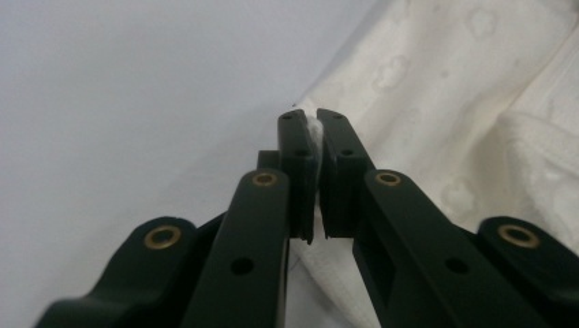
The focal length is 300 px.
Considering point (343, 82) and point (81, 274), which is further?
point (343, 82)

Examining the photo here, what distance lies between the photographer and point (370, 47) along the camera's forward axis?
0.134m

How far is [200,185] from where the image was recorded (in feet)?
0.360

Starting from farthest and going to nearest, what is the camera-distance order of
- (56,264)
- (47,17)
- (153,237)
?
(47,17)
(56,264)
(153,237)

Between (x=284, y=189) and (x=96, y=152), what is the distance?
0.077 metres

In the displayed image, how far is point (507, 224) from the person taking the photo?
0.067 m

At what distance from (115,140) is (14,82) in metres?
0.044

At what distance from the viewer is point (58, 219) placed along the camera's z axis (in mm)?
99

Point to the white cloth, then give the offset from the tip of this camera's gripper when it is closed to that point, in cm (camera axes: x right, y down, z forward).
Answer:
(443, 103), offset (6.1, -2.1, 1.8)

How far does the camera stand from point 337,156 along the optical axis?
0.084m

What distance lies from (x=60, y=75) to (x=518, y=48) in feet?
0.671

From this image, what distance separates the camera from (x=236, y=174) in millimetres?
113

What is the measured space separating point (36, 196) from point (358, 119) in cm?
11.9

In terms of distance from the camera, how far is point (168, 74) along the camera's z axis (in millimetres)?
122

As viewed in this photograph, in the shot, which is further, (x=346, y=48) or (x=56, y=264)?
(x=346, y=48)

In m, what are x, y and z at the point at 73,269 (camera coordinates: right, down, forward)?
(-0.070, 0.034, 0.095)

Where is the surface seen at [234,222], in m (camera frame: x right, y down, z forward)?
(-0.012, 0.013, 0.065)

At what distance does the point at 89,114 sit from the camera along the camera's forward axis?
11.2cm
